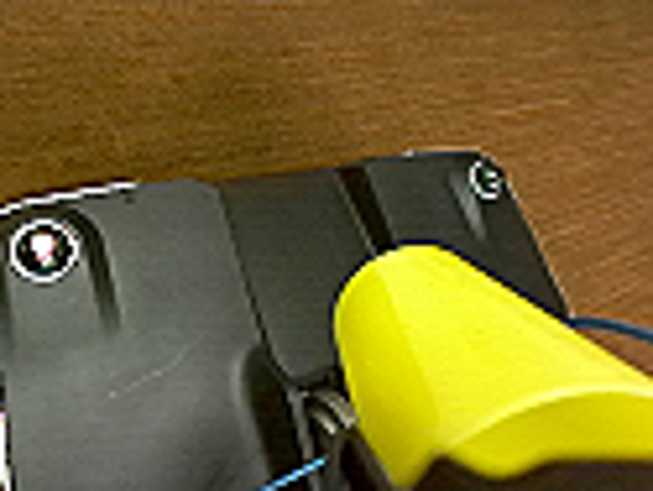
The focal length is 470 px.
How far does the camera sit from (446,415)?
117 millimetres

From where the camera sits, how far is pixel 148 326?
1.376ft

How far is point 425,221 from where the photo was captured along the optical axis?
60.4cm

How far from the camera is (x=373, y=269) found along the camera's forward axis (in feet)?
0.582

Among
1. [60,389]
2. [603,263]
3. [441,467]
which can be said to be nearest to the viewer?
[441,467]

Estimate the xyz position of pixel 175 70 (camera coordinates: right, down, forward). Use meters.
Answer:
(-0.264, -0.305, 0.803)

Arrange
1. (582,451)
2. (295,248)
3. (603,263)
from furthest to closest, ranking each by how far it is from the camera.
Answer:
(603,263)
(295,248)
(582,451)

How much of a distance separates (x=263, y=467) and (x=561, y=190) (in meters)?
0.911

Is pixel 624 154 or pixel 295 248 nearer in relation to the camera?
pixel 295 248

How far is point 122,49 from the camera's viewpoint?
77.9 cm

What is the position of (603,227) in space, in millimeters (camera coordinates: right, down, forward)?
(598, -40, 1080)

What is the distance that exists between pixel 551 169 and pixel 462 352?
1.049 meters

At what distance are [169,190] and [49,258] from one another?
0.130 metres

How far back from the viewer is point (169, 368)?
1.356ft

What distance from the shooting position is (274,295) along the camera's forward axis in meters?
0.510

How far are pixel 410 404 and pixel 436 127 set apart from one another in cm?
91.0

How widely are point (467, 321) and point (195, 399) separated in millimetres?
331

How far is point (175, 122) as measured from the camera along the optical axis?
30.67 inches

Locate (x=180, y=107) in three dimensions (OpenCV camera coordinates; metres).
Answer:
(-0.250, -0.237, 0.789)

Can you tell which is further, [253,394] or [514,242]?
[514,242]

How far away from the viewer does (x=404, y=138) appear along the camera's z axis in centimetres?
93.5

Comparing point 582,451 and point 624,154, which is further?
point 624,154

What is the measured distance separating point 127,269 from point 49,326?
82mm
